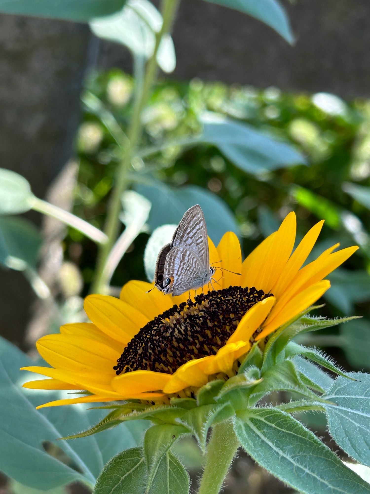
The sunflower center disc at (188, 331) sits 260 mm from the camera.
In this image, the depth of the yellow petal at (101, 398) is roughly 222 mm.
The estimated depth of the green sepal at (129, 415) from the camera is 215 mm.
